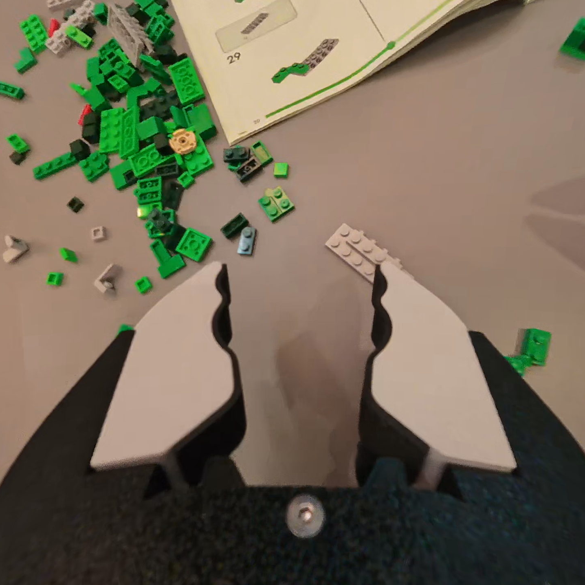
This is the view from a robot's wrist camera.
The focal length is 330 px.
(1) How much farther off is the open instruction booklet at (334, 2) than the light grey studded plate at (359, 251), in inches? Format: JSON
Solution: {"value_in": 1.1}
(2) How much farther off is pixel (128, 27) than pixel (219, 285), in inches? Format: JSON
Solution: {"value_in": 4.1}
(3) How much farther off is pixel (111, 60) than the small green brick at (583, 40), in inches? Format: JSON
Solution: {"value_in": 2.2}
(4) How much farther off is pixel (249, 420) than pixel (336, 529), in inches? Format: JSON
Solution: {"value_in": 4.9}
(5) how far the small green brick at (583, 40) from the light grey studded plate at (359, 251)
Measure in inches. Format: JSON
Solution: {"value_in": 6.4}
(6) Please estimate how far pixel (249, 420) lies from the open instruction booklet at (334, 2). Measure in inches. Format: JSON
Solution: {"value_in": 10.1}
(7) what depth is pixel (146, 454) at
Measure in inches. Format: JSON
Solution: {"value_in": 2.5}
